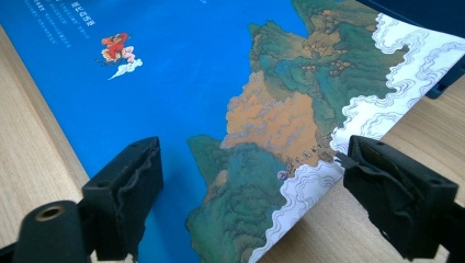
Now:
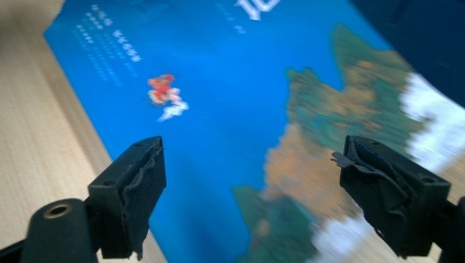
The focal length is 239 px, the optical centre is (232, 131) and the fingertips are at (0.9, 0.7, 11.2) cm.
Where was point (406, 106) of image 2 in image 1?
[377, 43]
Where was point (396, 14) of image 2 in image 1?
out of view
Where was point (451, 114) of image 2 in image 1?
[430, 41]
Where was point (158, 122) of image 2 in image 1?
[110, 80]
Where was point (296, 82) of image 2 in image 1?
[258, 34]
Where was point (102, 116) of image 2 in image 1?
[49, 80]
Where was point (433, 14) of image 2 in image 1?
out of view
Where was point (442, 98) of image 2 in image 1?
[416, 29]
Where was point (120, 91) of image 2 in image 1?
[69, 54]
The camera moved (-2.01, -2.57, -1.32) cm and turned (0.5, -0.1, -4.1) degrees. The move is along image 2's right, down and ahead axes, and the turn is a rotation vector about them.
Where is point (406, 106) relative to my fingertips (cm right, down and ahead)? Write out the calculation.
Match in image 1: (377, 43)
Lens distortion: small
Corrected for the turn = (377, 43) rotated by (-0.5, 0.1, 4.1) degrees = (383, 56)
Shift in y = 56 - 106 = -50 px
Pixels from centre = 56 - 131 = -75 px
Depth = (focal length · move down - pixels from centre · move ahead) / shift = (239 · (-2.57) - (-75) · (-1.32)) / (-50) = (-614.23 - 99) / (-50) = -713.23 / (-50) = 14.3 cm
Right of the camera = (x - centre x) · depth / focal length = (406 - 232) · 14.3 / 239 = 10.4 cm
Down from the camera = (y - centre y) · depth / focal length = (106 - 131) · 14.3 / 239 = -1.5 cm
Offset = (right, down, depth) - fingertips = (10.4, -1.5, 14.3) - (0.9, 0.7, 11.2) = (9.5, -2.2, 3.1) cm
Would closing now pinch that exact spot? no
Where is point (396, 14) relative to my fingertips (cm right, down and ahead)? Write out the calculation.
Match in image 1: out of view, so can't triangulate
Estimated depth ≈ 15.9 cm
Right of the camera ≈ 11.1 cm
Down from the camera ≈ -7.8 cm
Offset = (right, down, depth) - fingertips = (11.1, -7.8, 15.9) - (0.9, 0.7, 11.2) = (10.2, -8.5, 4.7) cm
Would closing now pinch that exact spot? no
